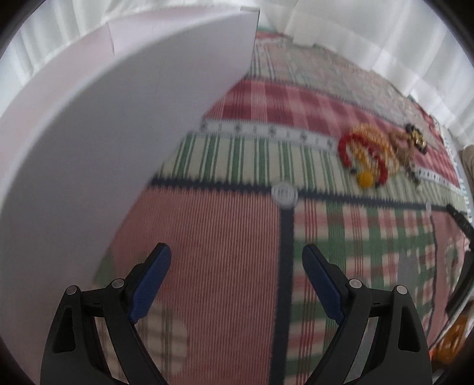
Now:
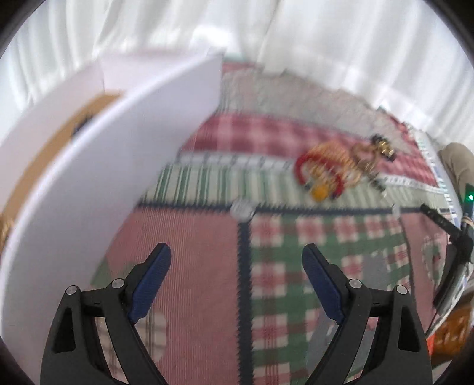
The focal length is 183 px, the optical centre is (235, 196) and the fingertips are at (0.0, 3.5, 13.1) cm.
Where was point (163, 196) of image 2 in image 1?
[185, 172]
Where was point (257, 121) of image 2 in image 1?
[293, 91]
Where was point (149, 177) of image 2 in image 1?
[165, 146]
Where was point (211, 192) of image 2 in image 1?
[247, 169]
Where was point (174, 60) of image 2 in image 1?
[198, 14]
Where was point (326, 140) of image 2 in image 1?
[365, 122]
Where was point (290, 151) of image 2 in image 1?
[331, 128]
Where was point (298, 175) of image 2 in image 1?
[343, 157]
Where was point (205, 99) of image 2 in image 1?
[236, 59]
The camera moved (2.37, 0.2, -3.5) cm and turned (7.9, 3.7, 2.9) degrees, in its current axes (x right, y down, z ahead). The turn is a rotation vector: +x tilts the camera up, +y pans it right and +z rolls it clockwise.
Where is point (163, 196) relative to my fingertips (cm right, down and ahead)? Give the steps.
Match in image 1: (185, 172)
Lens distortion: too large to triangulate
Estimated depth: about 17.8 cm
Right of the camera: about -7.4 cm
Down from the camera: about 0.1 cm
From the fingertips = (right, down, depth) - fingertips = (-7.4, 0.1, 17.8) - (0.0, 3.5, 13.1) = (-7.4, -3.4, 4.7) cm
Between the fingers? no
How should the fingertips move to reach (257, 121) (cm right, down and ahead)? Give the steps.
Match in image 1: (293, 91)
Lens distortion: too large to triangulate
Estimated depth: about 26.1 cm
Right of the camera: about 3.3 cm
Down from the camera: about -11.3 cm
From the fingertips = (right, down, depth) - fingertips = (3.3, -11.3, 26.1) - (0.0, 3.5, 13.1) = (3.3, -14.8, 13.0) cm
Between the fingers? no
